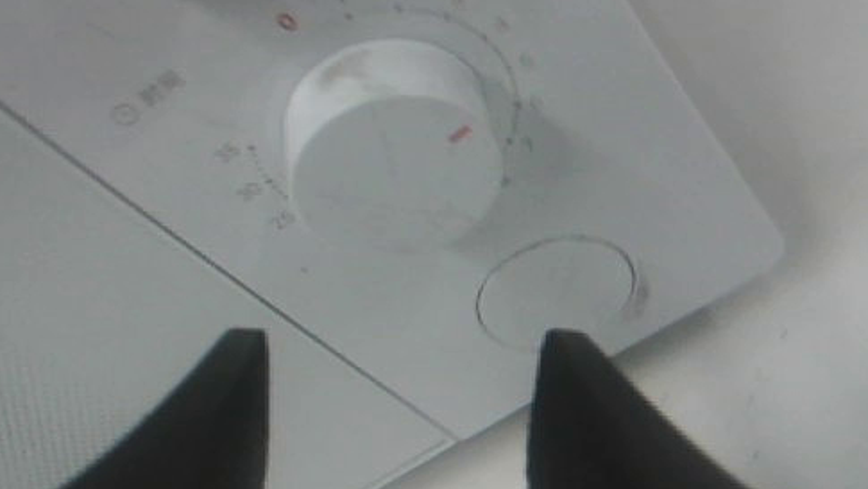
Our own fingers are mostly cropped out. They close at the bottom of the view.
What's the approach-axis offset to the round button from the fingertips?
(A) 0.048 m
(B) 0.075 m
(B) 0.075 m
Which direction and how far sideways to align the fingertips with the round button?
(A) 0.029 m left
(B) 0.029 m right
(B) 0.029 m right
